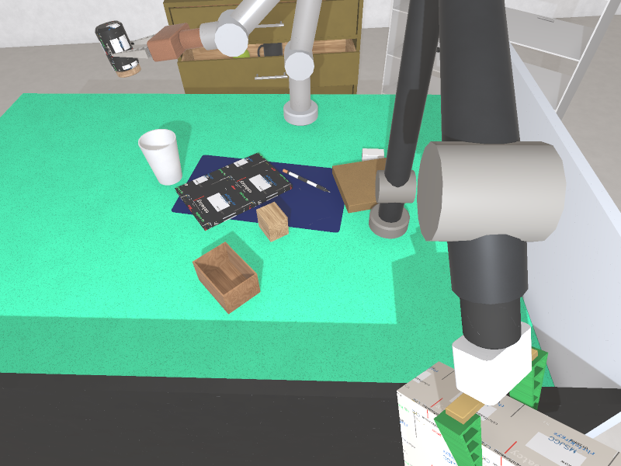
### Please report the distance between the lens and the pen near (305, 180). Use inches.
Approximately 40.2 inches.

### How far do you reckon the block near (272, 221) is from the pen near (305, 180)? Use inches.
Approximately 7.8 inches.

### Depth reading at the block near (272, 221)? Use inches.
Approximately 34.2 inches.

### How much is the distance from the cup near (162, 158) to the book near (232, 190)? Use inches.
Approximately 6.8 inches.

